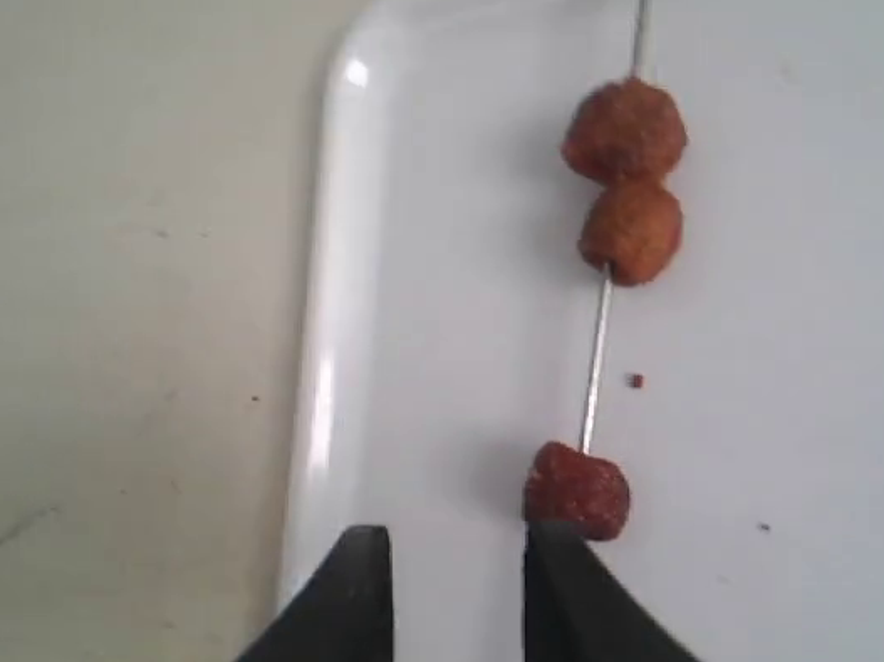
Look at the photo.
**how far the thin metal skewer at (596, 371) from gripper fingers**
9.5 centimetres

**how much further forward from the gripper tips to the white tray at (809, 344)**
6.8 centimetres

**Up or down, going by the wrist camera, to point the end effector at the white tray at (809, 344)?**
up

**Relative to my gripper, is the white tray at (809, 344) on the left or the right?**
right

